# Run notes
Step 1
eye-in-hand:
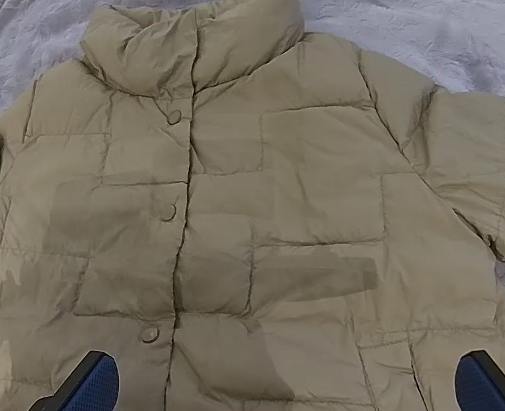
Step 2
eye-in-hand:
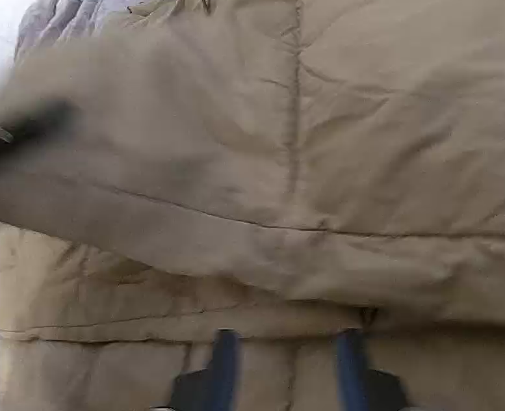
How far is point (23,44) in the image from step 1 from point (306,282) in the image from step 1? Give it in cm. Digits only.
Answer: 53.8
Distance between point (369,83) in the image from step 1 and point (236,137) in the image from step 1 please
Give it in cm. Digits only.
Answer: 13.1
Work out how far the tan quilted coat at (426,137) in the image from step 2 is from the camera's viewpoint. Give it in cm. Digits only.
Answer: 13.0
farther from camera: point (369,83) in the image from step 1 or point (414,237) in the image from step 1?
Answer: point (369,83) in the image from step 1
